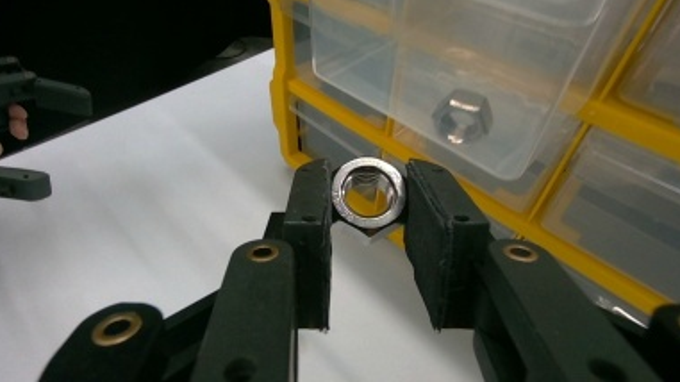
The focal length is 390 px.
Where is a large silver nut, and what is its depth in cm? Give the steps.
Location: (461, 115)
Endpoints: (445, 98), (483, 136)
Apparent size = sqrt((483 - 445)^2 + (136 - 98)^2) = 54 px
Real size: about 2.0 cm
Distance = focal length * real size / apparent size = 390 * 2.0 / 54 = 14.4 cm
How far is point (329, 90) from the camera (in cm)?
34.3
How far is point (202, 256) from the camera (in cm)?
36.7
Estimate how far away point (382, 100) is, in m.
0.174
